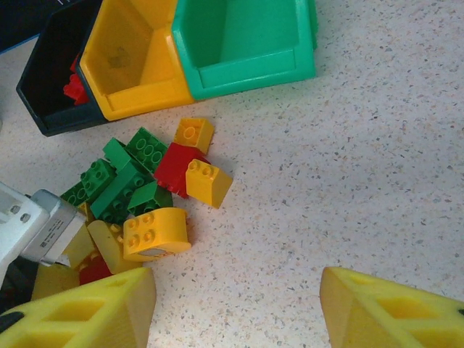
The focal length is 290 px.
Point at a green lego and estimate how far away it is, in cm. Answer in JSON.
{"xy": [143, 146], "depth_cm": 30.4}
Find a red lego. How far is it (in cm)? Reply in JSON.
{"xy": [170, 174], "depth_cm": 26.3}
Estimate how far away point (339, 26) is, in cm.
28.2
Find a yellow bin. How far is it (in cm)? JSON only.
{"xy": [131, 68], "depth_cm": 36.6}
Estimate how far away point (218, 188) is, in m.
0.25
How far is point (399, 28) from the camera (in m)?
0.25
